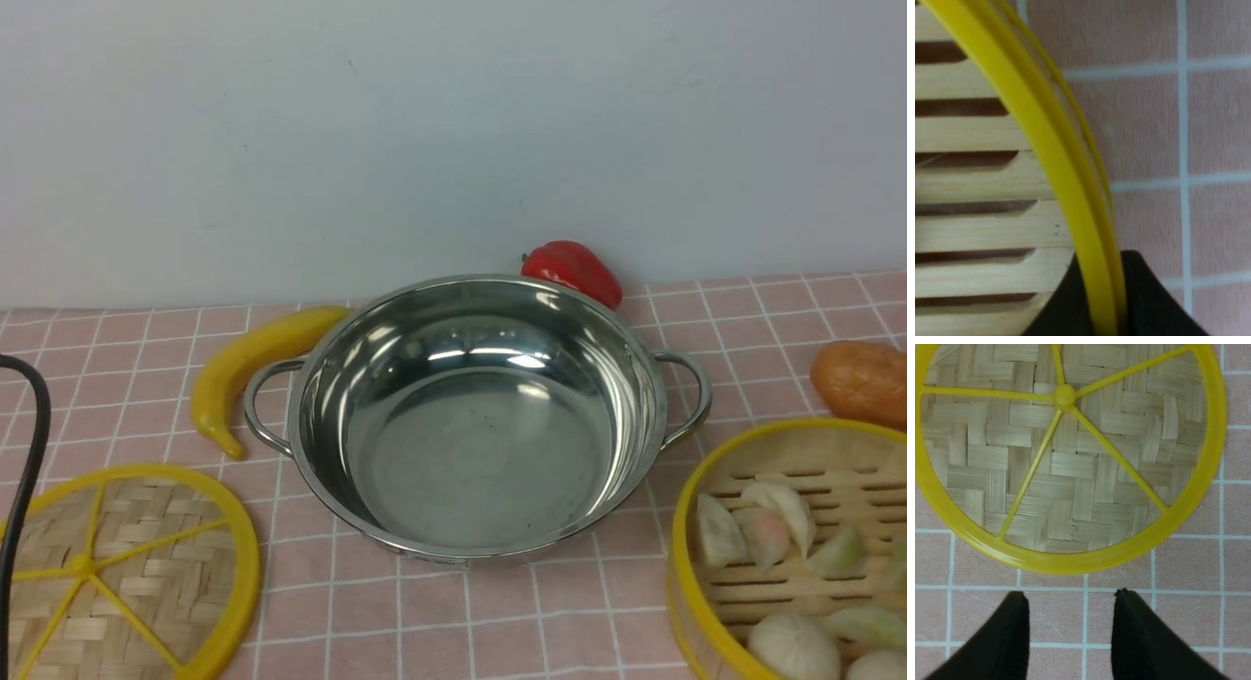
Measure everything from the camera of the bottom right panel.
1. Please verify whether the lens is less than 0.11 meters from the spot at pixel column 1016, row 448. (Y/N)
N.
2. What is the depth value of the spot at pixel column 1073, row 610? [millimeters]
Around 292 millimeters.
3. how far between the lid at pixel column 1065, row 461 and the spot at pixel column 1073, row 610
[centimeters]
10.4 centimeters
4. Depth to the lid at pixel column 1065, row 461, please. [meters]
Somewhere near 0.269 meters.
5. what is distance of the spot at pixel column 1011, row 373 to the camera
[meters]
0.270 meters from the camera.
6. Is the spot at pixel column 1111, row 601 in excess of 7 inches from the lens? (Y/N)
Y.
